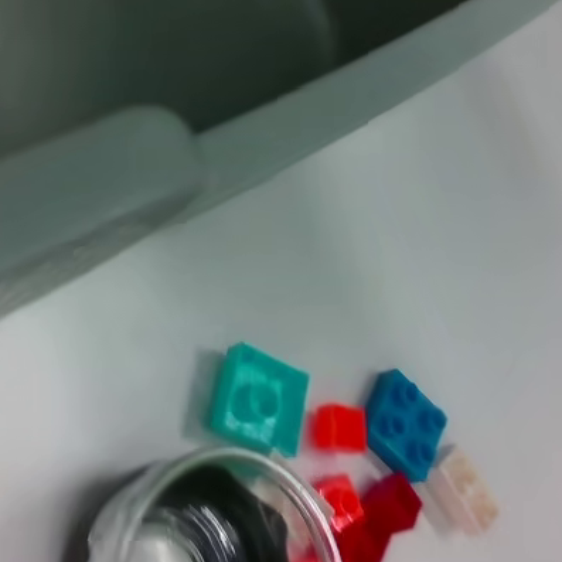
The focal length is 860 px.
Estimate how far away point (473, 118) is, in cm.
43.3
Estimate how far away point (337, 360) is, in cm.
34.0
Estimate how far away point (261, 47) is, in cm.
36.4
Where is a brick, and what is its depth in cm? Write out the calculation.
Position in the image: (258, 395)
Edges: (213, 385), (305, 413)
Size in pixels = sqrt((305 - 213)^2 + (413 - 385)^2) = 96 px
True size: about 3.5 cm
Distance = focal length * true size / size in pixels = 860 * 3.5 / 96 = 31.4 cm
